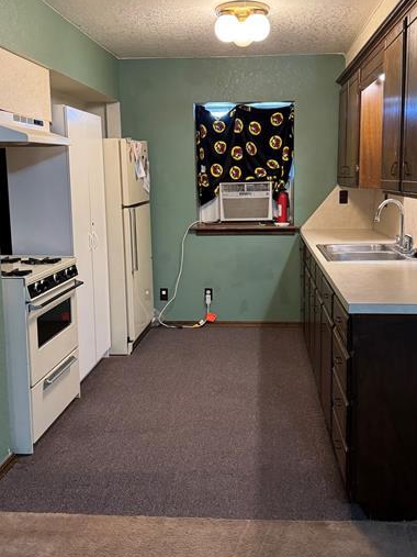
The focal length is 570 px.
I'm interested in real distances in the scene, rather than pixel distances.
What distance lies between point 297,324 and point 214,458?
253 cm

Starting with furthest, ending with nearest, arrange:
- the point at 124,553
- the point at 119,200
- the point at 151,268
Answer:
the point at 151,268 → the point at 119,200 → the point at 124,553

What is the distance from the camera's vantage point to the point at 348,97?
4322mm

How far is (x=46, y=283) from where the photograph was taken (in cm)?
308

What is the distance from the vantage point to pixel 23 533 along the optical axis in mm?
2356

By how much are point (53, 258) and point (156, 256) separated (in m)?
1.91

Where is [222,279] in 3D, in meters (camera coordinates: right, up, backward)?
(0.13, -0.01, -5.27)

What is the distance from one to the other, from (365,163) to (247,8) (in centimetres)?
125

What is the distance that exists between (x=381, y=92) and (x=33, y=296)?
2467mm

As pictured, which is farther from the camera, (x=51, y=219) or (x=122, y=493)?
(x=51, y=219)

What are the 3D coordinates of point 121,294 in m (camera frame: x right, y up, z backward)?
(-0.68, -0.13, -4.49)

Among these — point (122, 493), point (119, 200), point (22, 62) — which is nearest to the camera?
point (122, 493)

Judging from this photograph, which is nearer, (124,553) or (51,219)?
(124,553)

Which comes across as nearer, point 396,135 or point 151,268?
point 396,135

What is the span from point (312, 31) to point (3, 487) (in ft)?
11.6

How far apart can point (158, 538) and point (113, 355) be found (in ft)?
7.86

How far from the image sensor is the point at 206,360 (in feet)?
14.4

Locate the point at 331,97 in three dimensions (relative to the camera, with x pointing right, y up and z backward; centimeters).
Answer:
(110, 162, -495)

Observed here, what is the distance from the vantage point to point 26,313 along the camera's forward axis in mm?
2875

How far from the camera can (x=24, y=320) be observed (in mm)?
2879

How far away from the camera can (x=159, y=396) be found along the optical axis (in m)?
3.75

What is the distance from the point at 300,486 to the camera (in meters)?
2.63

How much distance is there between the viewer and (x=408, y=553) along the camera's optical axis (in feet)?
7.03
